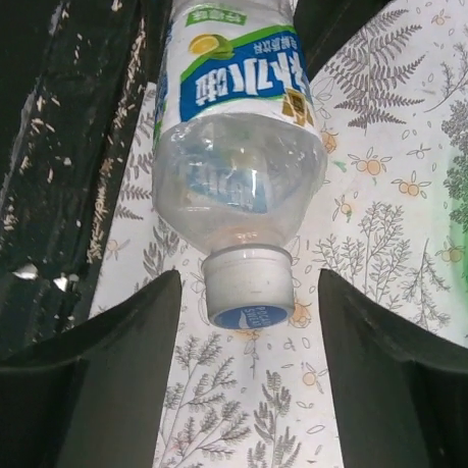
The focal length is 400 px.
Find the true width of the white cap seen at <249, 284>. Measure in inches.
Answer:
Roughly 1.1 inches.
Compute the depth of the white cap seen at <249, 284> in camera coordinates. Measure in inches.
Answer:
I'd say 5.1 inches.
